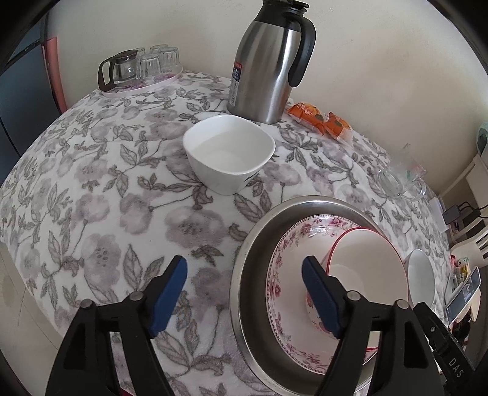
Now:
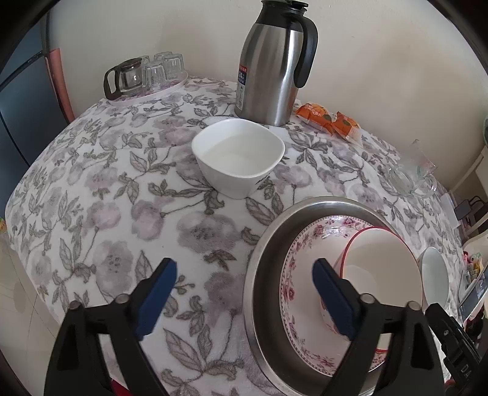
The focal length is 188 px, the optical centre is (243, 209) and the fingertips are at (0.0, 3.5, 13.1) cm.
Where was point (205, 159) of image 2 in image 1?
[195, 154]
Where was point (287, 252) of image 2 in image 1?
[274, 250]
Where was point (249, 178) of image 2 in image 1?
[238, 174]
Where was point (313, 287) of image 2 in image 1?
[303, 284]
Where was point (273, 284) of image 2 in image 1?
[260, 281]
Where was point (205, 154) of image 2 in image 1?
[195, 150]
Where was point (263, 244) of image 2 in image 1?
[250, 241]
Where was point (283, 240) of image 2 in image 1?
[270, 238]
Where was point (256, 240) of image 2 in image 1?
[244, 237]
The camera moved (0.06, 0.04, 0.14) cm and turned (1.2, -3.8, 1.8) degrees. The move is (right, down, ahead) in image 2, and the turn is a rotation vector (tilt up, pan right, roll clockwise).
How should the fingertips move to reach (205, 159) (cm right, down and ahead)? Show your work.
Match in image 1: (195, 154)
Lens distortion: small
With the camera's turn undone = (195, 154) rotated by (-1.2, 3.8, -1.8) degrees = (207, 160)
Disparity in x = 207 − 205 = 2 px, too small to triangulate
Estimated depth ≈ 25.6 cm
Right of the camera ≈ -5.4 cm
Down from the camera ≈ -7.1 cm
Offset = (right, down, depth) − fingertips = (-5.4, -7.1, 25.6) − (0.0, 3.5, 13.1) = (-5.4, -10.6, 12.5) cm
Would closing now pinch that exact spot? no
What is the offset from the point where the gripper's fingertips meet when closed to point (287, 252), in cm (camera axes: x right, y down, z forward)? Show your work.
Match in image 1: (274, 250)
Lens distortion: small
With the camera's turn undone = (274, 250) rotated by (-1.2, 3.8, -1.8) degrees = (289, 254)
Disparity in x = 289 − 287 = 2 px, too small to triangulate
Estimated depth ≈ 16.2 cm
Right of the camera ≈ 4.0 cm
Down from the camera ≈ 3.9 cm
Offset = (right, down, depth) − fingertips = (4.0, 3.9, 16.2) − (0.0, 3.5, 13.1) = (4.0, 0.4, 3.1) cm
Would closing now pinch that exact spot? no
